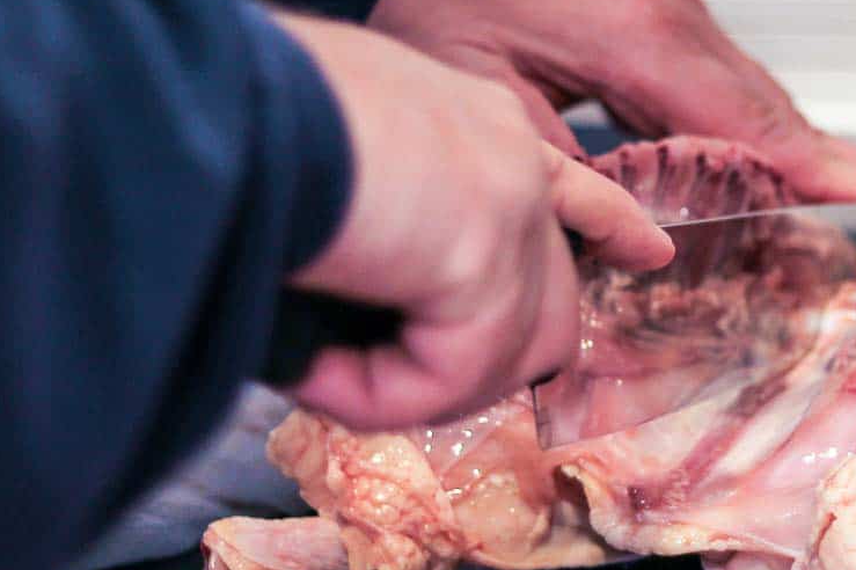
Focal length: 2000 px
From this vantage point, how far off is the chicken carcass?
~59.3 cm
